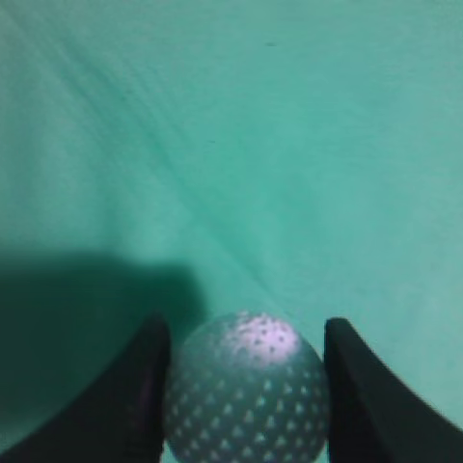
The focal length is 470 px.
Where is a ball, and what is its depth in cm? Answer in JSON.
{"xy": [247, 390], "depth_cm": 10.0}
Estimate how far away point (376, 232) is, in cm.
18.2
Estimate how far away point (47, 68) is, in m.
0.186
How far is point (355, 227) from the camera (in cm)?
18.2
